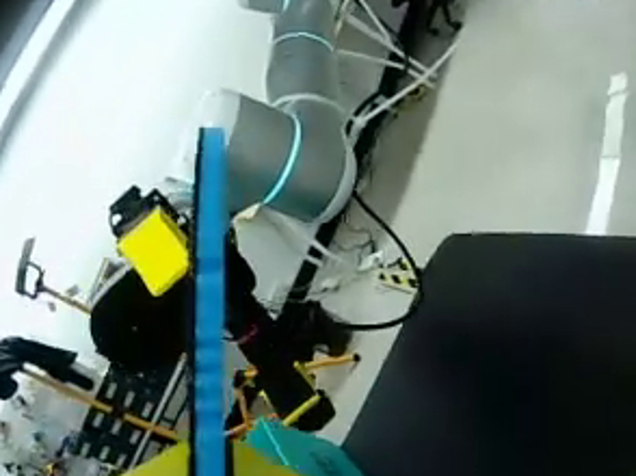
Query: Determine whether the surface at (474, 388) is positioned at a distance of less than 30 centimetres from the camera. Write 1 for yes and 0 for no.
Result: 0
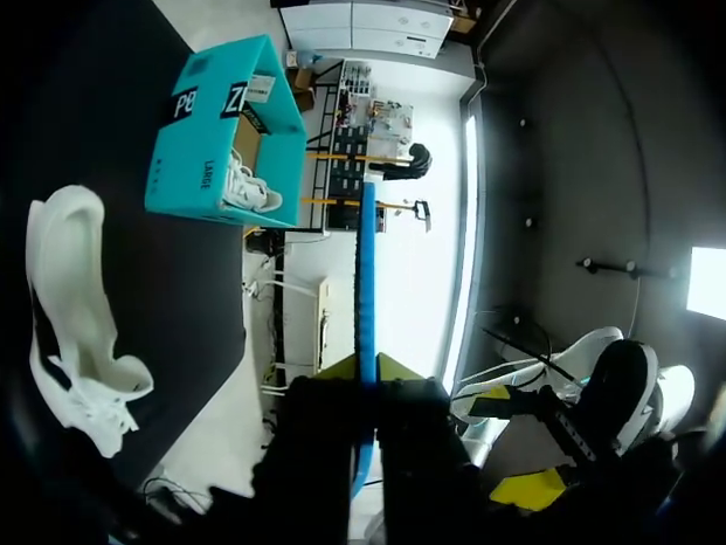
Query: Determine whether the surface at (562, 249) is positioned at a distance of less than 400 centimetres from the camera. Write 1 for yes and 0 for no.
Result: 1
